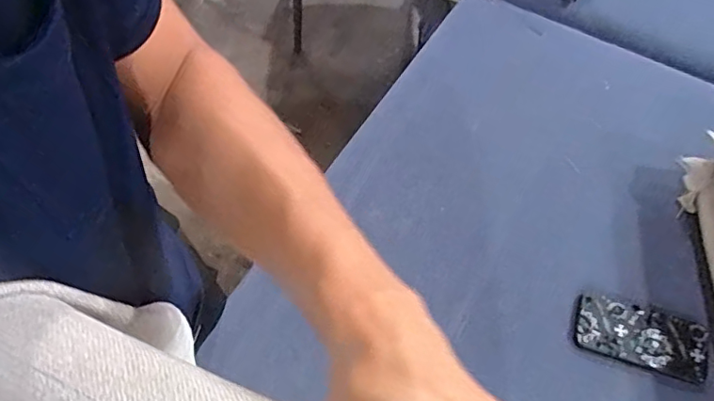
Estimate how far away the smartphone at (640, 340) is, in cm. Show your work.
Edge pixels: (572, 314), (709, 358)
Actual span parallel to the image plane ≈ 18.1 cm
Span in pixels = √((709 − 572)² + (358 − 314)²) = 144 px
Focal length ≈ 540 px
Distance = focal length × actual span ÷ span in pixels = 540 × 18.1 ÷ 144 = 67.9 cm
